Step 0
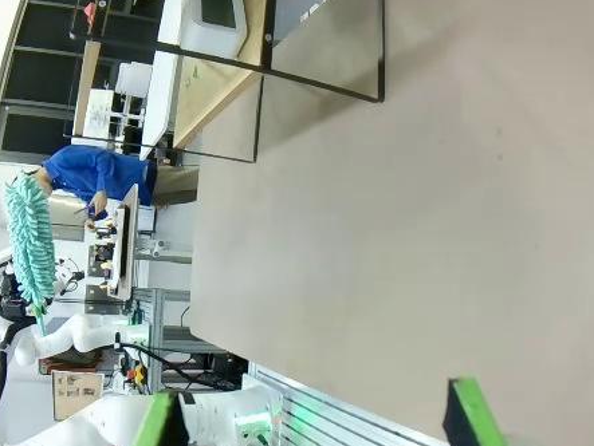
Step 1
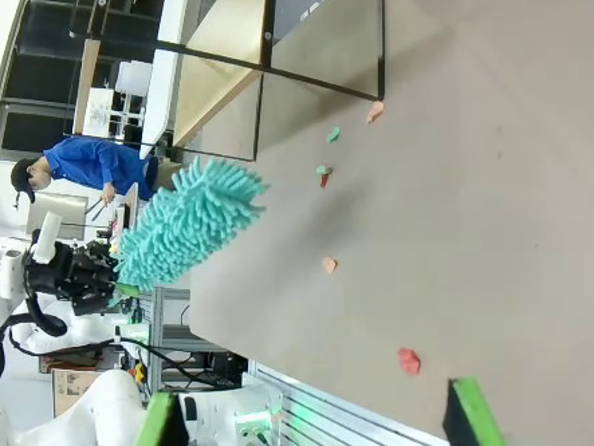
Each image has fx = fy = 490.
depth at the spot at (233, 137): 1044 mm
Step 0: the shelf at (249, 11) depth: 546 mm
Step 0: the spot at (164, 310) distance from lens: 2526 mm
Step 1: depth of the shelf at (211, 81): 660 mm
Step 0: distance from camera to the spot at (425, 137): 492 mm
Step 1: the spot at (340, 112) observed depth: 654 mm
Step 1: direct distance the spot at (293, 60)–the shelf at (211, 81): 207 mm
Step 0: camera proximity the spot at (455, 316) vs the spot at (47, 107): the spot at (455, 316)
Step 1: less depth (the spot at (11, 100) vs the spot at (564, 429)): the spot at (564, 429)
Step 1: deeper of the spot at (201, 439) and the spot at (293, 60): the spot at (201, 439)
